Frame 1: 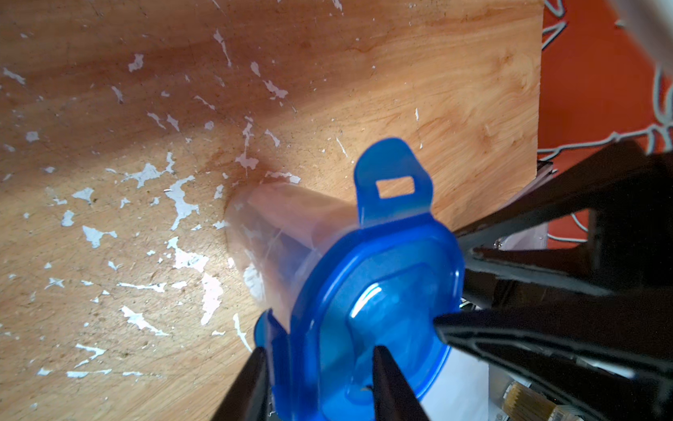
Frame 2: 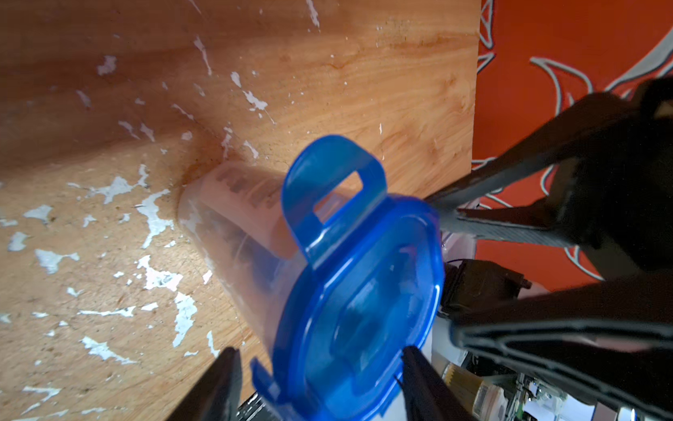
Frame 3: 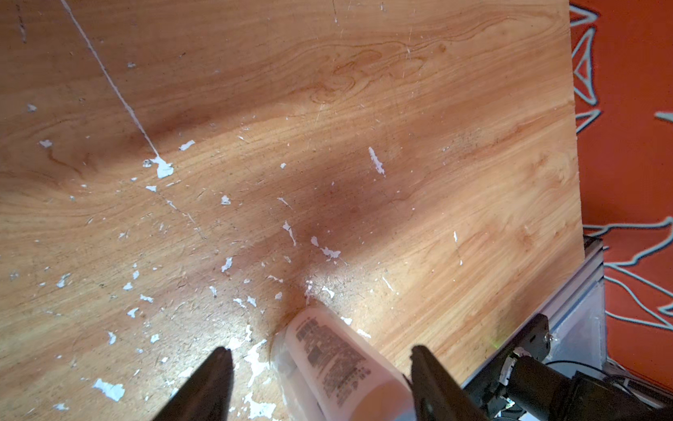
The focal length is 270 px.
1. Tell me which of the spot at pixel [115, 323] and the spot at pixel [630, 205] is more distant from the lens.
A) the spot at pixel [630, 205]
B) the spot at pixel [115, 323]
A
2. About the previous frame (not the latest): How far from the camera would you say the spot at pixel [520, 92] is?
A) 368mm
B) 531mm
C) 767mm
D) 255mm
B
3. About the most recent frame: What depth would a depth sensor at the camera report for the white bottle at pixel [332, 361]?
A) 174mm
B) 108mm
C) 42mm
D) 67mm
A
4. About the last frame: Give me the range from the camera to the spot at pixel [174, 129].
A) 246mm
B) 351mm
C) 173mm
C
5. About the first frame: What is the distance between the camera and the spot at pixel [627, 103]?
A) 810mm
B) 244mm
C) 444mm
C
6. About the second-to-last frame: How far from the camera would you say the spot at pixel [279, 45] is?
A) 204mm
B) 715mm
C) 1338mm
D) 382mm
A
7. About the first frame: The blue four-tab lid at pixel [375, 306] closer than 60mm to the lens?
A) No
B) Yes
A
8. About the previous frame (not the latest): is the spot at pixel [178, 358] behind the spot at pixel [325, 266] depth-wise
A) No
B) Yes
B
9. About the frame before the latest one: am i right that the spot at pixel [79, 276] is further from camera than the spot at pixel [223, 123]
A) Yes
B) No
B
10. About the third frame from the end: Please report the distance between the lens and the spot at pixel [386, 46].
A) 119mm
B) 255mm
B
